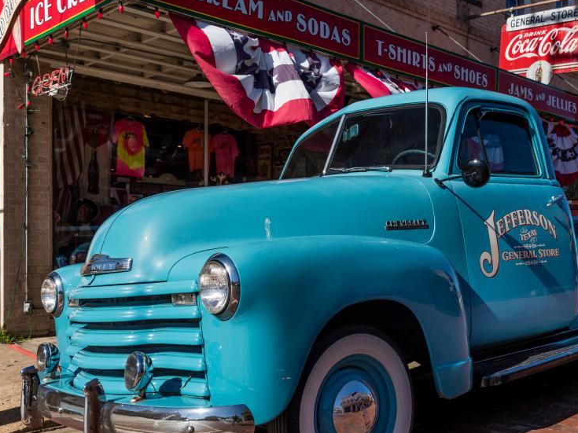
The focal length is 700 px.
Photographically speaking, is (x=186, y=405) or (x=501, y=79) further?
(x=501, y=79)

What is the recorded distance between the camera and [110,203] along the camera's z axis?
9.04 meters

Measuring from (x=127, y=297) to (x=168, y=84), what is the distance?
6.66m

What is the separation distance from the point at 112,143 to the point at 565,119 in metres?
7.66

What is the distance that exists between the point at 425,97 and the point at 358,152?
0.58 metres

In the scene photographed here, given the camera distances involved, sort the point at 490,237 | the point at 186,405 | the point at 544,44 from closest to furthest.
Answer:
the point at 186,405 → the point at 490,237 → the point at 544,44

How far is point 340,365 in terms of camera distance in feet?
10.5

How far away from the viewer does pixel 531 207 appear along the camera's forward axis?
4.59 m

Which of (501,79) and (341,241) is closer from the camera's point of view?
(341,241)

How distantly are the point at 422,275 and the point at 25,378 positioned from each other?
2.04m

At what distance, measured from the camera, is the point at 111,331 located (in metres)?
3.34

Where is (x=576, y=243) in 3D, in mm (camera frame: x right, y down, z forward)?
(2121, 197, 5030)

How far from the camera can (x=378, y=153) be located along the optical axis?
4.48 meters

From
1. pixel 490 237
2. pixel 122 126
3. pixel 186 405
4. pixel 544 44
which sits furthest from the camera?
pixel 544 44

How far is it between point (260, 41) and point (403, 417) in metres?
4.73

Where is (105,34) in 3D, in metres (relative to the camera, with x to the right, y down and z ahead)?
(-1.96, -1.95, 7.64)

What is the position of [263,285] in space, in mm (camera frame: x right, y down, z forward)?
(-103, 286, 2877)

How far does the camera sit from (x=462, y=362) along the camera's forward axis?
3.59m

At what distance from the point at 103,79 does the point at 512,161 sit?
19.9ft

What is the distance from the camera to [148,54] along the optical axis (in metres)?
8.43

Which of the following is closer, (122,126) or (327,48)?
(327,48)

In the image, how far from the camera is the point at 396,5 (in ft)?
39.2

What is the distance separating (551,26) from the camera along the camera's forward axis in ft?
39.7
